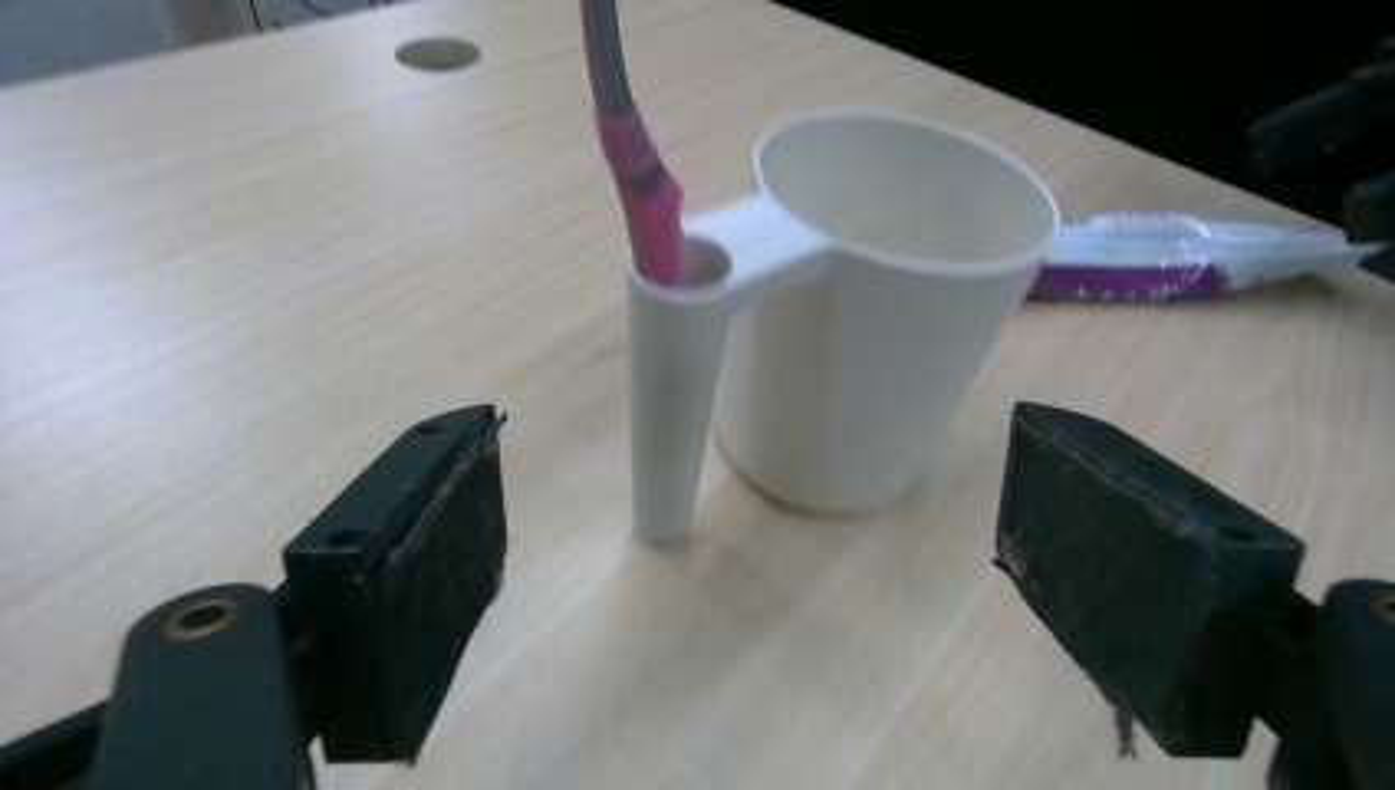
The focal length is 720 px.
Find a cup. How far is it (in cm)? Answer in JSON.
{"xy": [860, 271], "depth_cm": 15.4}
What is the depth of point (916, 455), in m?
0.210
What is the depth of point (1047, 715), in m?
0.187
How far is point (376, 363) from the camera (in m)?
0.249
